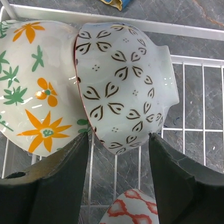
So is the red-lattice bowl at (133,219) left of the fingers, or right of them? Right
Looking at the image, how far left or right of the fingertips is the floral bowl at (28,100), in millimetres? 57 mm to the left
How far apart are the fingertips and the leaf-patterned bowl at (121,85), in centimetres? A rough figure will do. 4 cm
